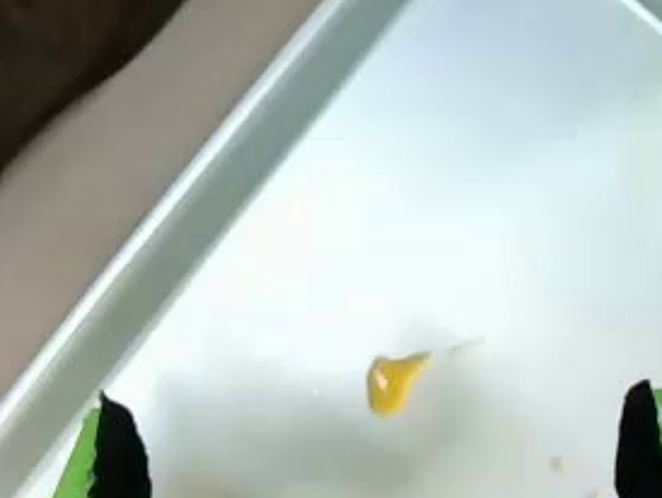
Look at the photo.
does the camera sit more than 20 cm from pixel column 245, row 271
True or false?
True
